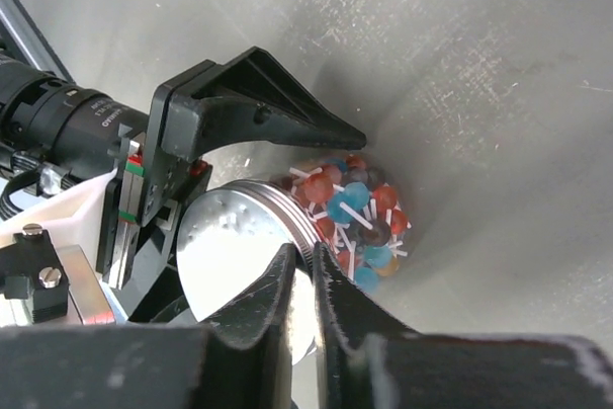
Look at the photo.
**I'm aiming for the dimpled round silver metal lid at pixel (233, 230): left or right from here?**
Left.

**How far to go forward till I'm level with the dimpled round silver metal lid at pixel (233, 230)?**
1.6 centimeters.

